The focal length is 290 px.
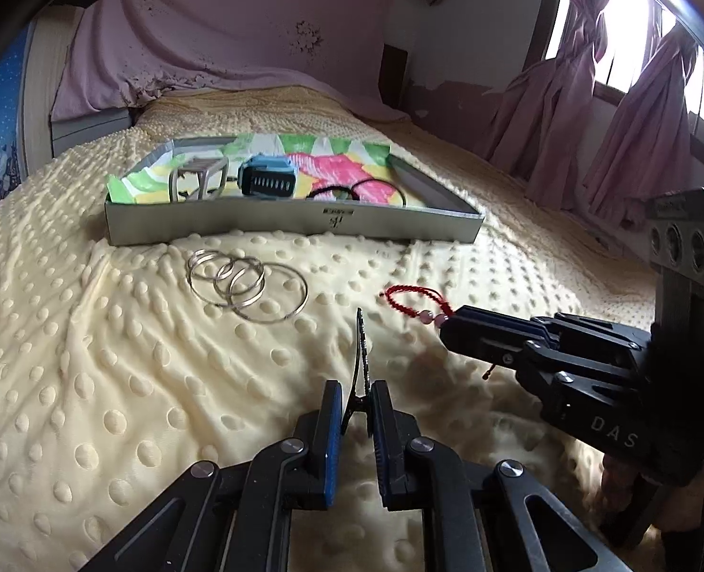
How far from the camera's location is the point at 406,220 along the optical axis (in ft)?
0.797

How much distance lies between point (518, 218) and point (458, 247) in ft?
1.734

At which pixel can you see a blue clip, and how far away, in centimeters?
(267, 176), 19.8 centimeters

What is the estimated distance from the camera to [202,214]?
0.178 meters

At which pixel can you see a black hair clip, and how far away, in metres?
(361, 352), 0.141 metres

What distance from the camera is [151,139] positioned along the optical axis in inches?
15.28

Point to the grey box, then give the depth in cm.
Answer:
[289,222], 20.8 cm

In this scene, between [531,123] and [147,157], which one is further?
[531,123]

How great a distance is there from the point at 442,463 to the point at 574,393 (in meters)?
0.054

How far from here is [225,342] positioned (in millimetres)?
125

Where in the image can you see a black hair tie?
[354,189]

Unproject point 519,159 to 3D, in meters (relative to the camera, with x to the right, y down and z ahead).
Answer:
(0.630, -0.499, 0.907)

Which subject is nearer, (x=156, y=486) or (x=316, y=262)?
(x=156, y=486)

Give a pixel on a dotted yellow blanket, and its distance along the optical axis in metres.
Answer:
(122, 388), 0.090 metres

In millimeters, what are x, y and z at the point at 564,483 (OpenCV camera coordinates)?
(106, 94, 90)

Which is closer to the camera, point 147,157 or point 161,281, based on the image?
point 161,281

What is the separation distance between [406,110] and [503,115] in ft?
2.781

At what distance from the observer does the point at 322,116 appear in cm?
85.3

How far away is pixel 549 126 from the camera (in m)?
0.722

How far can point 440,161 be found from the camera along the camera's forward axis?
0.949m

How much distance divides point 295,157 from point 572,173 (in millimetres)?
945

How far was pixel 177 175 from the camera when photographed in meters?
0.171
